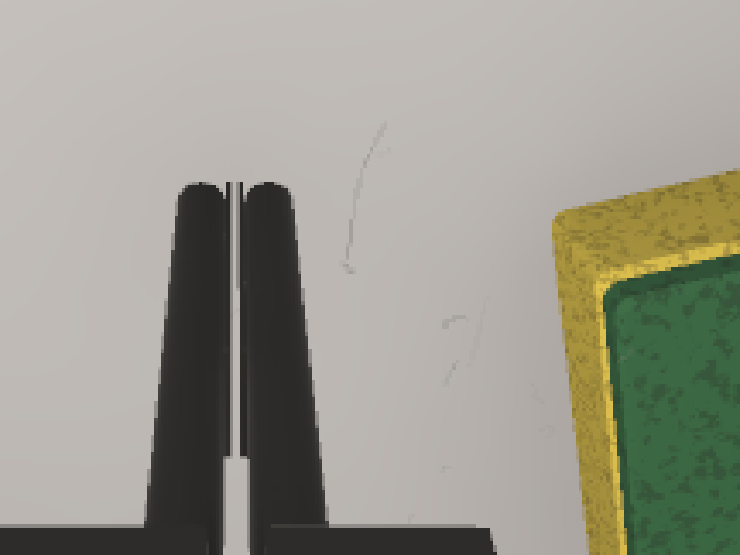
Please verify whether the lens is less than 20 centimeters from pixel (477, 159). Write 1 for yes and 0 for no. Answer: 1
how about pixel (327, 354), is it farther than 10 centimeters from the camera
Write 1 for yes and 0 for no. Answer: 1
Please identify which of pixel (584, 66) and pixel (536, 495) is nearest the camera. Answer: pixel (584, 66)
